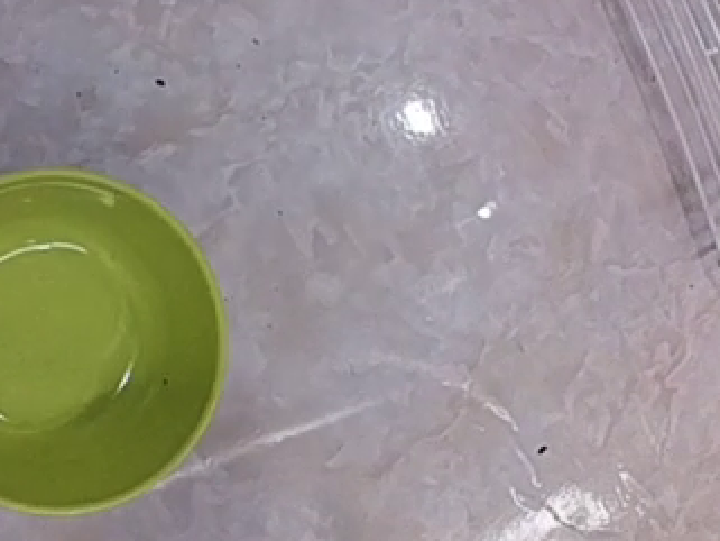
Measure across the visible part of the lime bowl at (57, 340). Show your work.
True size ≈ 11.2 cm
Edge pixels: (56, 171), (56, 515)
Size in pixels = 515 − 171 = 344 px
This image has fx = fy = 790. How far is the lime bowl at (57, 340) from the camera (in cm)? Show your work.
Depth = focal length × true size ÷ size in pixels = 790 × 11.2 ÷ 344 = 25.7 cm
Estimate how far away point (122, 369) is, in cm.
29.1
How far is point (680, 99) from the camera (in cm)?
42.0
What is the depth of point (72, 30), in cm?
34.1
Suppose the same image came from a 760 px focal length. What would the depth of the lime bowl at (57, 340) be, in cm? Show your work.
Depth = focal length × true size ÷ size in pixels = 760 × 11.2 ÷ 344 = 24.7 cm
